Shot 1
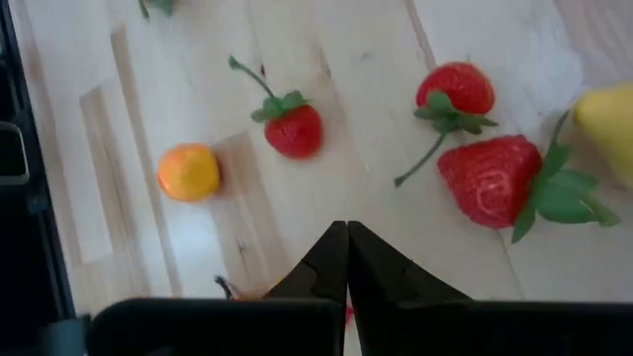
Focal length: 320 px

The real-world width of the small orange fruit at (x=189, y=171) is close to 2.9 cm.
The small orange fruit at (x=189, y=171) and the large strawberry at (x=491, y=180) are 12.9 cm apart.
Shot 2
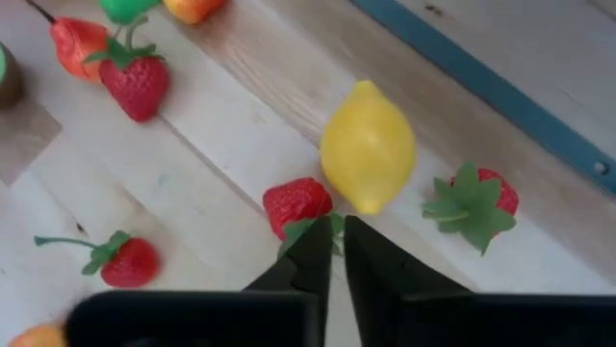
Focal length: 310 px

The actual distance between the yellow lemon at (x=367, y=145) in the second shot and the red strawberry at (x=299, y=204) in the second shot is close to 4.2 cm.
